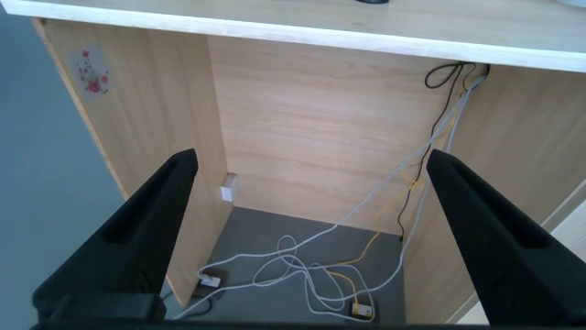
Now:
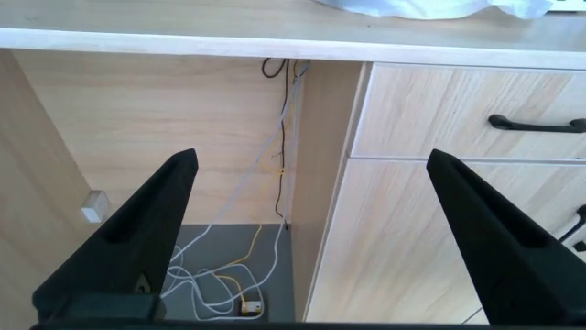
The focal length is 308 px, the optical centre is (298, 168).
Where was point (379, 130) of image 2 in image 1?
out of view
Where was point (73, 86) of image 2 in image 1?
[246, 79]
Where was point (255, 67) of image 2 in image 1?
[418, 76]
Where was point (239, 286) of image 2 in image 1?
[354, 287]
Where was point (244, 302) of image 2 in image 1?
[356, 304]
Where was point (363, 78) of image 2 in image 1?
out of view
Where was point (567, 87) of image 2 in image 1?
out of view
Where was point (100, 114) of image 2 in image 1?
[259, 106]
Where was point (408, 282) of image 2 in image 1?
out of view
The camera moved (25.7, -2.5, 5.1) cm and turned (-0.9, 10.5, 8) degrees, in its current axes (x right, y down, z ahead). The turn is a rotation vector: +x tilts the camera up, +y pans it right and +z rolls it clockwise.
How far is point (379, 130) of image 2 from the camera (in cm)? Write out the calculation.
Match in image 1: out of view, so can't triangulate
Estimated depth ≈ 36.3 cm
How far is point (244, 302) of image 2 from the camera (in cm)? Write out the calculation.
Match in image 1: (356, 304)
Lens distortion: small
Without the rotation = (356, 304) rotated by (0.9, -10.5, -8) degrees = (316, 290)
Parallax in x = 316 - 244 = 72 px
Pixels from centre = 316 - 298 = 18 px
Depth = (focal length · move right - pixels from centre · move ahead) / parallax = (308 · 25.7 - 18 · 5.1) / 72 = (7915.6 - 91.8) / 72 = 7823.8 / 72 = 108.7 cm
